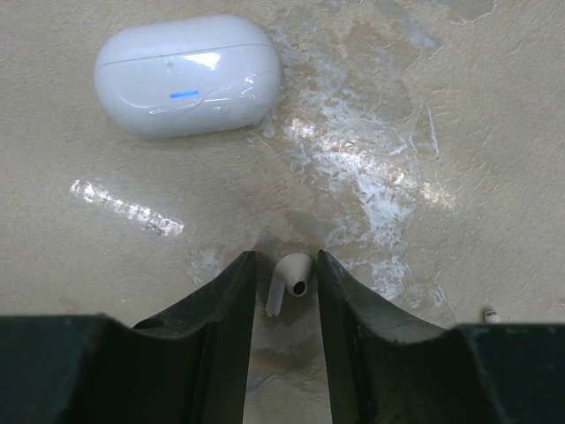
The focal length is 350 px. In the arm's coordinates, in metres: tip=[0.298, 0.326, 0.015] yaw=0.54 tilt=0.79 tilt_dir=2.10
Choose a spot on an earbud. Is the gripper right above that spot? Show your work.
Earbud: pixel (293, 269)
Spot straight below the gripper: (286, 258)
Offset right in the picture ~ 0.003 m
Offset up in the picture ~ -0.005 m
Picture right, in the arm's axes = (cos(yaw), sin(yaw)) = (cos(0.54), sin(0.54)) = (0.858, 0.514)
Picture up, in the arm's axes = (-sin(yaw), cos(yaw)) = (-0.514, 0.858)
Move = offset right * picture right + offset up * picture up = 0.003 * (0.858, 0.514) + (-0.005) * (-0.514, 0.858) = (0.005, -0.003) m
Goal = tip + move = (0.298, 0.326) + (0.005, -0.003) = (0.303, 0.323) m
Length of the move = sqrt(0.005**2 + (-0.003)**2) = 0.006 m
Lined up (within 0.02 m)? 0.006 < 0.02, so yes
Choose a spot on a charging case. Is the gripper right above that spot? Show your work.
Charging case: pixel (203, 74)
Spot straight below the gripper: (286, 258)
Offset right in the picture ~ -0.028 m
Offset up in the picture ~ 0.069 m
Picture right, in the arm's axes = (cos(yaw), sin(yaw)) = (cos(0.54), sin(0.54)) = (0.858, 0.514)
Picture up, in the arm's axes = (-sin(yaw), cos(yaw)) = (-0.514, 0.858)
Move = offset right * picture right + offset up * picture up = -0.028 * (0.858, 0.514) + 0.069 * (-0.514, 0.858) = (-0.059, 0.045) m
Goal = tip + move = (0.298, 0.326) + (-0.059, 0.045) = (0.239, 0.371) m
Length of the move = sqrt((-0.059)**2 + 0.045**2) = 0.074 m
Lined up (within 0.02 m)? 0.074 >= 0.02, so no
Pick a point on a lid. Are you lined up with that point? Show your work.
Lid: pixel (216, 31)
Spot straight below the gripper: (286, 258)
Offset right in the picture ~ -0.023 m
Offset up in the picture ~ 0.084 m
Picture right, in the arm's axes = (cos(yaw), sin(yaw)) = (cos(0.54), sin(0.54)) = (0.858, 0.514)
Picture up, in the arm's axes = (-sin(yaw), cos(yaw)) = (-0.514, 0.858)
Move = offset right * picture right + offset up * picture up = -0.023 * (0.858, 0.514) + 0.084 * (-0.514, 0.858) = (-0.063, 0.060) m
Goal = tip + move = (0.298, 0.326) + (-0.063, 0.060) = (0.235, 0.386) m
Length of the move = sqrt((-0.063)**2 + 0.060**2) = 0.087 m
Lined up (within 0.02 m)? 0.087 >= 0.02, so no
